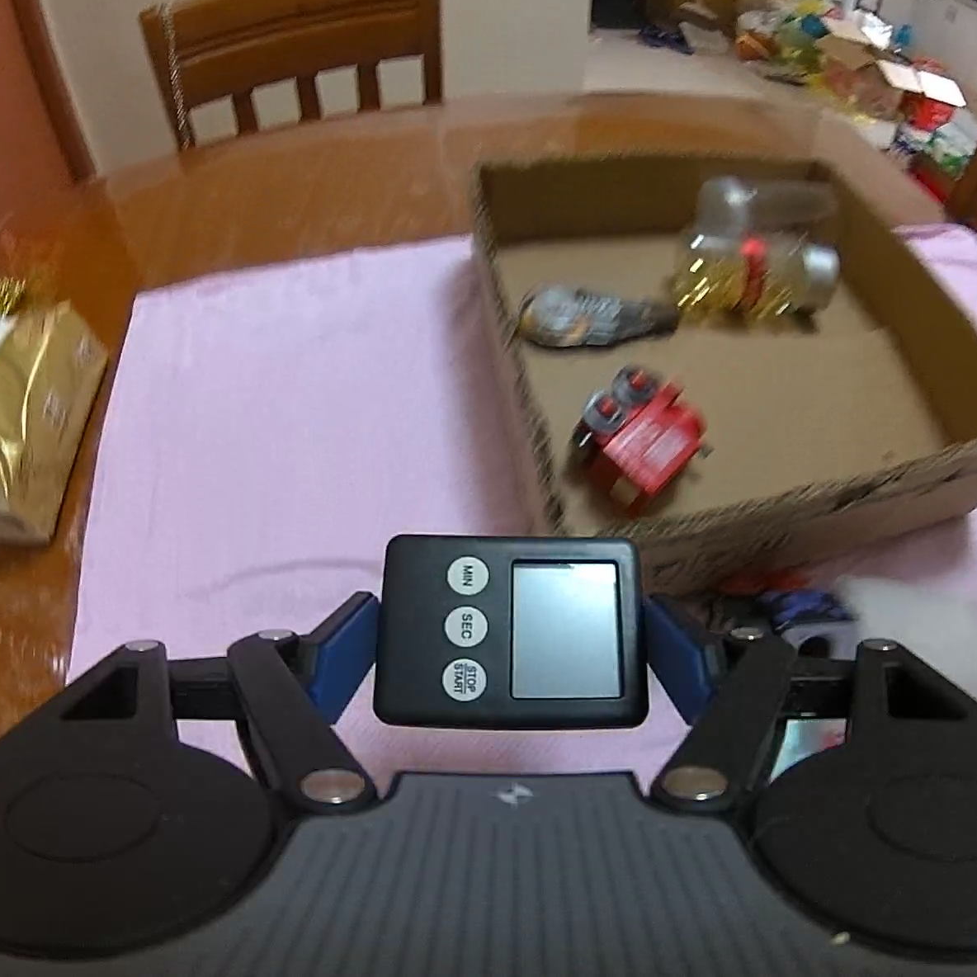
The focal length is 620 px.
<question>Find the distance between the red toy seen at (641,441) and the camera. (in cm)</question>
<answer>25.0 centimeters</answer>
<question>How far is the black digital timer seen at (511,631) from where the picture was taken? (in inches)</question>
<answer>5.3 inches</answer>
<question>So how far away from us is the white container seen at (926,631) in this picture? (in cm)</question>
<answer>19.8 centimeters</answer>
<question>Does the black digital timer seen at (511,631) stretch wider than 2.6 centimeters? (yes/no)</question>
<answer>yes</answer>
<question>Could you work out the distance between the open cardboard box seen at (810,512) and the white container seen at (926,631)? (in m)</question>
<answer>0.074 meters</answer>
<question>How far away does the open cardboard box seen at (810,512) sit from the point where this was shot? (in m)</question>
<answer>0.206 meters</answer>
